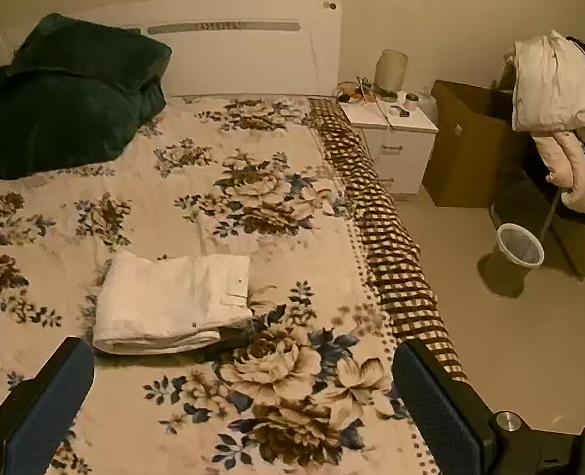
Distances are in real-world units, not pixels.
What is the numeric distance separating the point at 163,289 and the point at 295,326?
10.12 inches

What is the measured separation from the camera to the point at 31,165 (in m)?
0.962

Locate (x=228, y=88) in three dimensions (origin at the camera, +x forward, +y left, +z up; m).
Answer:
(1.495, 0.261, 0.641)

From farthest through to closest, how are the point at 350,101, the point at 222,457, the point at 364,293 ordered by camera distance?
the point at 350,101 > the point at 364,293 > the point at 222,457

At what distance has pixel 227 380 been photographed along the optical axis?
602mm

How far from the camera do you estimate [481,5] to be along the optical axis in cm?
142.7

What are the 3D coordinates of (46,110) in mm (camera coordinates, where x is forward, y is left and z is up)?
(959, 782, 417)

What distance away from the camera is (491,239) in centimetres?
168.5

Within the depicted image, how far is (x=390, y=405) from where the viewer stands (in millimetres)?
592

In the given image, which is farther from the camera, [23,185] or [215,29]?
[215,29]

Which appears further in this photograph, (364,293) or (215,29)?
(215,29)

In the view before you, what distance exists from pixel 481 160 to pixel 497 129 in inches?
7.38

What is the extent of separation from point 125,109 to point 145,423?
0.997 metres

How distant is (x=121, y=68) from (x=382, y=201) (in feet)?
3.301

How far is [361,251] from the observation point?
86.3 cm

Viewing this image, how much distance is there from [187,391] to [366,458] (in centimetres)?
32.2

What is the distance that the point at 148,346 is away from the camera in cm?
55.5

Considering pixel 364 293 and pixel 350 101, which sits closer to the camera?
pixel 364 293

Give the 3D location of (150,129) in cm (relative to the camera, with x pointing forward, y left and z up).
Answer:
(122.1, 49.9, 38.7)

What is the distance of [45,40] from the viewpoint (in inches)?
41.53

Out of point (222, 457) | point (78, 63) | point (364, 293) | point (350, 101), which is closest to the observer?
point (222, 457)

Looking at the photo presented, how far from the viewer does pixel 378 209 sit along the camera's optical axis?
990mm

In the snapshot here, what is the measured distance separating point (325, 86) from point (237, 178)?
799 millimetres
